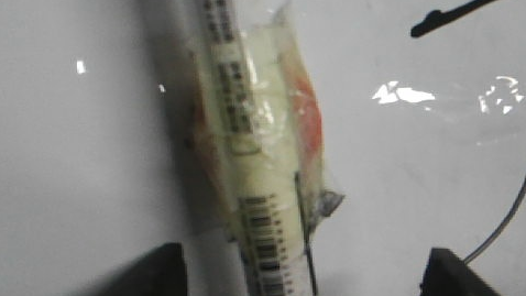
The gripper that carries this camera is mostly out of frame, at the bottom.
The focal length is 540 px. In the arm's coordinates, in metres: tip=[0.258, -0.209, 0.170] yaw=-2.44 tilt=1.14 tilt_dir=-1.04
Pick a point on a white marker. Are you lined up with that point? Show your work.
White marker: pixel (247, 142)
Going straight down, the gripper lands at: (305, 284)
Gap right in the picture ≈ -0.024 m
Gap up in the picture ≈ 0.011 m
Picture right, in the arm's axes = (cos(yaw), sin(yaw)) = (cos(-2.44), sin(-2.44)) = (-0.764, -0.645)
Picture up, in the arm's axes = (-sin(yaw), cos(yaw)) = (0.645, -0.764)
Move = gap right × picture right + gap up × picture up = -0.024 × (-0.764, -0.645) + 0.011 × (0.645, -0.764) = (0.025, 0.007) m
New position = tip + move = (0.258, -0.209) + (0.025, 0.007) = (0.283, -0.202) m
Distance to move = √(0.025² + 0.007²) = 0.026 m
Lined up (within 0.02 m)? 0.026 ≥ 0.02, so no
